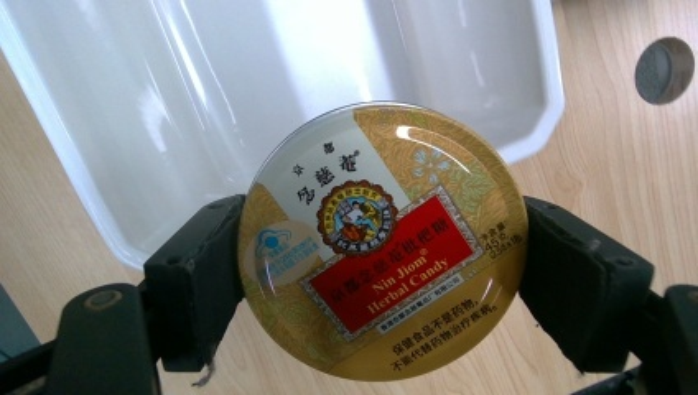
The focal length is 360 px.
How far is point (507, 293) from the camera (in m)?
0.08
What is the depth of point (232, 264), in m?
0.08
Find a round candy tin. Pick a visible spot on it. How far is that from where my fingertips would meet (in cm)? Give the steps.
Where the fingertips would meet: at (376, 218), depth ≈ 11.2 cm
Round candy tin: at (382, 239), depth ≈ 7.8 cm
Forward = object depth - fingertip depth = 7.8 - 11.2 = -3.4 cm
Right of the fingertips ≈ -0.1 cm
Down from the fingertips ≈ 0.3 cm
Total distance = √(forward² + right² + down²) = √((-3.4)² + (-0.1)² + 0.3²) = 3.4 cm
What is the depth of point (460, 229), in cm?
7.9
